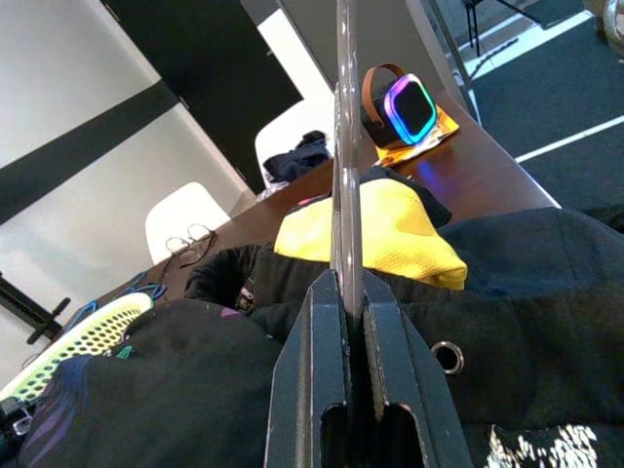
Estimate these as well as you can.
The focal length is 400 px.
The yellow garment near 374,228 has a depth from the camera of 211 mm.
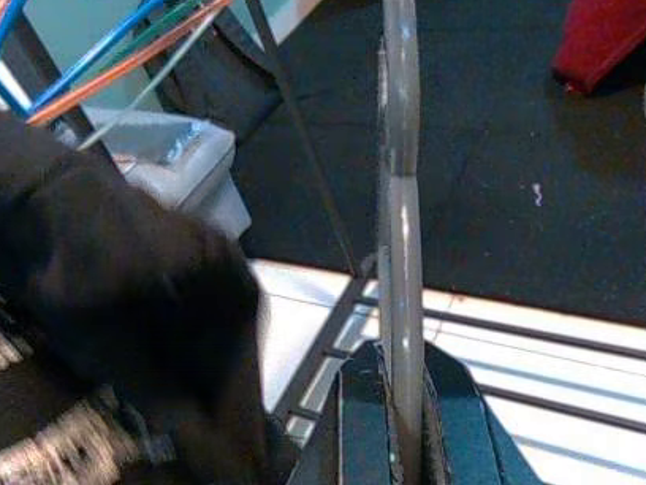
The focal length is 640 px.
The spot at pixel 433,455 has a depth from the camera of 78 mm.
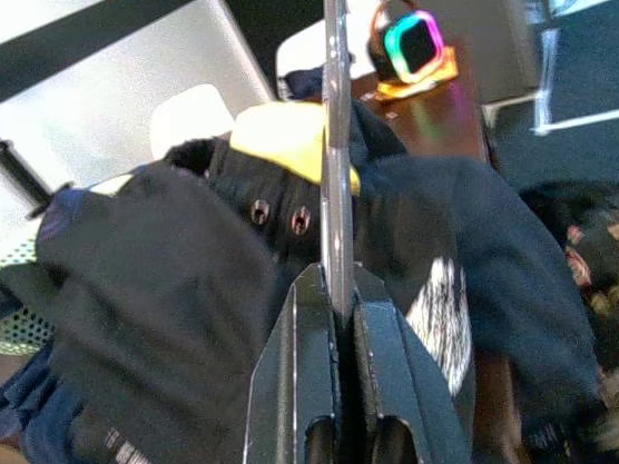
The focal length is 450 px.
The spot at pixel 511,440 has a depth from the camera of 259 mm.
